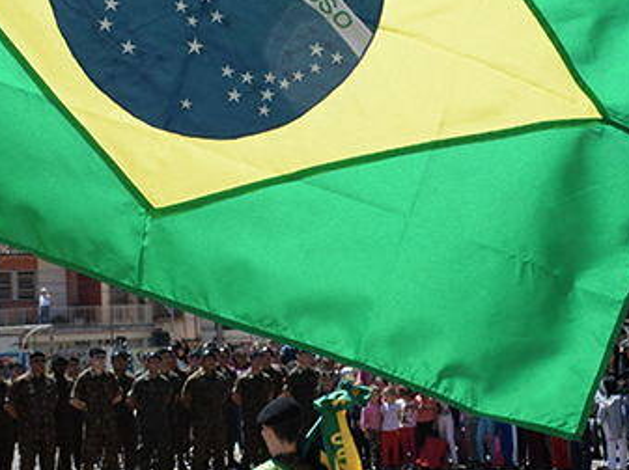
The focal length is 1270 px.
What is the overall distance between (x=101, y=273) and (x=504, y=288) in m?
1.08

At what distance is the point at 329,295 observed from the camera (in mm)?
3482

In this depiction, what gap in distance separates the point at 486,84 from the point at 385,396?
1644cm

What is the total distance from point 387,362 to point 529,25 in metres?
1.01

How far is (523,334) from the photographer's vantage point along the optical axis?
3432 millimetres

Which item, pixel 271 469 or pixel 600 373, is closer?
pixel 600 373

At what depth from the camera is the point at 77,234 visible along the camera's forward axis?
3.35 m

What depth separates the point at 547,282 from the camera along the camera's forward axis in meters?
3.45

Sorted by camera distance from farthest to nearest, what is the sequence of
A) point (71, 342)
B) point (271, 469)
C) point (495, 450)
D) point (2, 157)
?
point (71, 342) > point (495, 450) > point (271, 469) > point (2, 157)

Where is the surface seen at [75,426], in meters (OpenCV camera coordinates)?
(-3.08, 2.46, 16.35)

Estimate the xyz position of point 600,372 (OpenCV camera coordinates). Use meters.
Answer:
(0.76, 0.36, 3.36)

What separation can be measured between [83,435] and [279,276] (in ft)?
43.7

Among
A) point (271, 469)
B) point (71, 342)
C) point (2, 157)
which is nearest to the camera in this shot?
point (2, 157)

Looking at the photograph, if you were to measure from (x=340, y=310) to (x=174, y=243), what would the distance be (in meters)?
0.49

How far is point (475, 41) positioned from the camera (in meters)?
3.51

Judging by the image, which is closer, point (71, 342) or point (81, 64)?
point (81, 64)

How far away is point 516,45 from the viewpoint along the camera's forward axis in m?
3.52

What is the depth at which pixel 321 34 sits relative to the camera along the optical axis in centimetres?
348

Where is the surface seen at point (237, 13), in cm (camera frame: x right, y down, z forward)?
(-20, -59, 345)

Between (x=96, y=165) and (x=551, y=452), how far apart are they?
1514 cm

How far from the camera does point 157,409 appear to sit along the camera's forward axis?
16989mm

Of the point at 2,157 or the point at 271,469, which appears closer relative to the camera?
the point at 2,157

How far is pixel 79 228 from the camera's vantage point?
3.36 m
